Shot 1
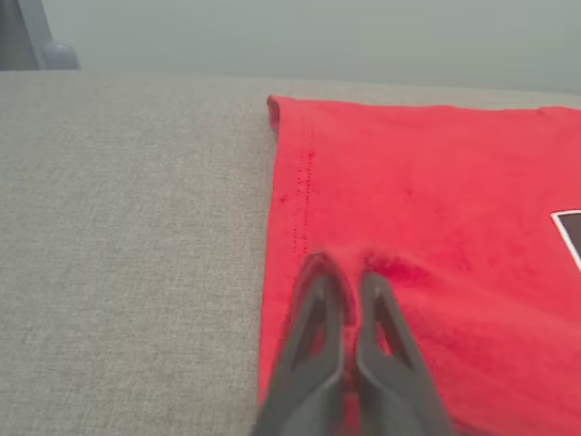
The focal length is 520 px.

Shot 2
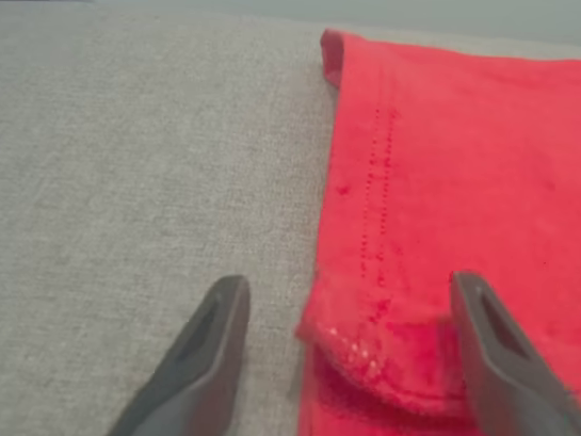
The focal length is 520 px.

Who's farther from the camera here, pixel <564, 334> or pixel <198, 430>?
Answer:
pixel <564, 334>
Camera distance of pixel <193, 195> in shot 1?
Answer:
271 millimetres
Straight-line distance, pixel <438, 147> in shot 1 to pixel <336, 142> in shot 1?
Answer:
59 millimetres
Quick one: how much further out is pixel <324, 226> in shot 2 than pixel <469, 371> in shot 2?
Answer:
49 millimetres
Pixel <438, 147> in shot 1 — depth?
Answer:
293 millimetres
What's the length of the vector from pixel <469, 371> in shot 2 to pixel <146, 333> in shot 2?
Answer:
76 millimetres
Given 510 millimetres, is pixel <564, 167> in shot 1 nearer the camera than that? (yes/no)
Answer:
yes
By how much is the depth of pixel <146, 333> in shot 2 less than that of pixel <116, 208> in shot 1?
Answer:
136 millimetres
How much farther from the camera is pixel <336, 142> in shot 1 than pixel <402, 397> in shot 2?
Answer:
190 millimetres
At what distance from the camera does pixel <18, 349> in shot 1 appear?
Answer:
208 millimetres
